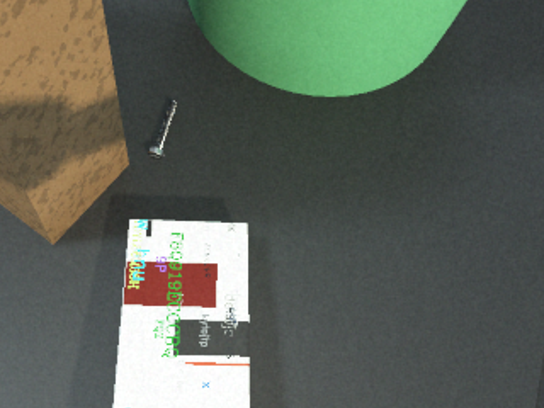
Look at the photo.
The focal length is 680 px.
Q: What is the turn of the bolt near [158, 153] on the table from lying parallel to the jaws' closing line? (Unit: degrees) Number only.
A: 75
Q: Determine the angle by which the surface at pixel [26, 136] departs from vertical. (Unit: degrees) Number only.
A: 0
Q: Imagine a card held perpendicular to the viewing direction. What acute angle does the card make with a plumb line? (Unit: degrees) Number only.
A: 65
